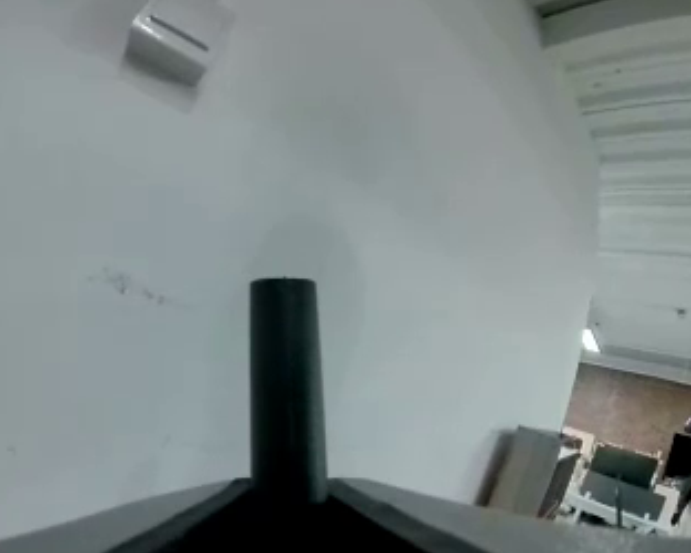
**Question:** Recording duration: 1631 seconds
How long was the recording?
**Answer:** 1631 seconds

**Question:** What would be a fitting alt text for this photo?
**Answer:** A wide-angle, tilted indoor view of a pale wall with a dark cylinder in front and part of a room visible at the right.

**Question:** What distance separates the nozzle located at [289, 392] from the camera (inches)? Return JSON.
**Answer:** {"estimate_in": 3.7}

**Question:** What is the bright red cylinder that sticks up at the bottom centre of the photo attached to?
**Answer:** The cylinder is black or very dark rather than red, and it rises from a dark base at the bottom edge.

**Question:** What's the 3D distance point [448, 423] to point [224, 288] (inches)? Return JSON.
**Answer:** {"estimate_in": 23.1}

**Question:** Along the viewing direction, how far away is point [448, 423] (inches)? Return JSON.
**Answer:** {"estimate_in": 27.1}

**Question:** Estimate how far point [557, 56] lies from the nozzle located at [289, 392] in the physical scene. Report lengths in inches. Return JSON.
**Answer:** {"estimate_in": 77.7}

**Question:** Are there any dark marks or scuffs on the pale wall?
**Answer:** Yes, there are some.

